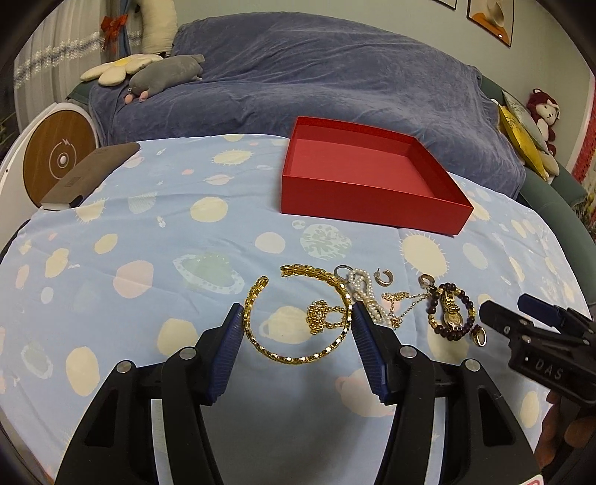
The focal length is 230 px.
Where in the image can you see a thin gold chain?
(406, 302)

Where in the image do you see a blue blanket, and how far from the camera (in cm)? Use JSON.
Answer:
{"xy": [335, 75], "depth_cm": 89.2}

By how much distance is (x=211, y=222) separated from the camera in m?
0.236

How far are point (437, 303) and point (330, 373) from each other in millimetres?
119

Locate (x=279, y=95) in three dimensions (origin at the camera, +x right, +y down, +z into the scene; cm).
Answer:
(-7.2, -57.5, 71.7)

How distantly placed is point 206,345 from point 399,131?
0.912 meters

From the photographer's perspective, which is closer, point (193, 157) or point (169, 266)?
point (169, 266)

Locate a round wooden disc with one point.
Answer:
(58, 160)

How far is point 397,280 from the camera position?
0.210m

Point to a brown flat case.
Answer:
[89,175]

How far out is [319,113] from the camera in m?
0.721

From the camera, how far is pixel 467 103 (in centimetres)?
88.9

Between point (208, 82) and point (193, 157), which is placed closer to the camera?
point (193, 157)

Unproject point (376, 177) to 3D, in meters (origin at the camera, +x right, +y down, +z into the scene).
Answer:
(0.122, -0.116, 0.339)

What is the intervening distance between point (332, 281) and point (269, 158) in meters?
0.277

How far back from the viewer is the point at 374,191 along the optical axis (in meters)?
0.226

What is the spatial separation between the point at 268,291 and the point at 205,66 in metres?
1.441

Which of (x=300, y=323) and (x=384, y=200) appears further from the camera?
(x=384, y=200)

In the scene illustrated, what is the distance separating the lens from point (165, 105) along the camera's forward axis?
69.2 centimetres

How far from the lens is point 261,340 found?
0.524 feet

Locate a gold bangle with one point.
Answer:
(298,358)

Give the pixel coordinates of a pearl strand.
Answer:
(363, 289)

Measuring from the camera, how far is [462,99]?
892 mm
